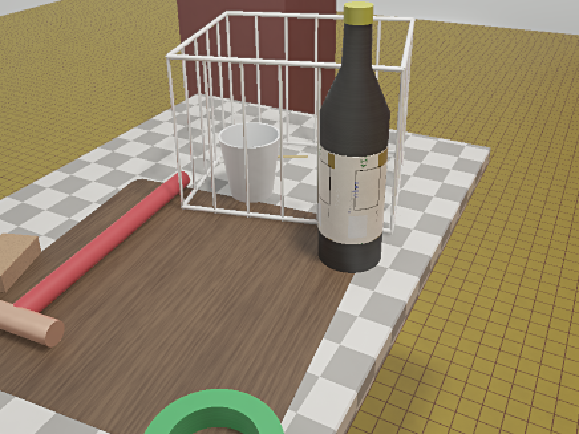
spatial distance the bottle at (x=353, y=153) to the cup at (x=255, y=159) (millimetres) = 207
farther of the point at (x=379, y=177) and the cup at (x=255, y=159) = cup at (x=255, y=159)
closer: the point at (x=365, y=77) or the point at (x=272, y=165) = point at (x=365, y=77)
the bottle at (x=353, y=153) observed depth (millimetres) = 638
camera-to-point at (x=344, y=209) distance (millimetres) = 676
